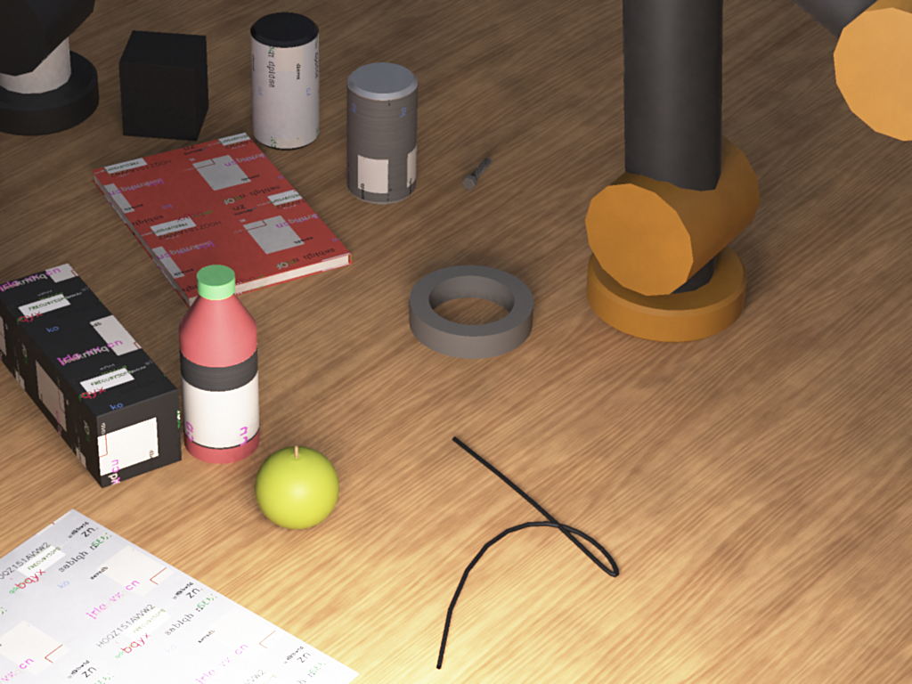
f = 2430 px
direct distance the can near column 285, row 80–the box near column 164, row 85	12 centimeters.
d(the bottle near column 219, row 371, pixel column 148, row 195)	41 centimeters.
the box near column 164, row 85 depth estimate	237 centimeters.
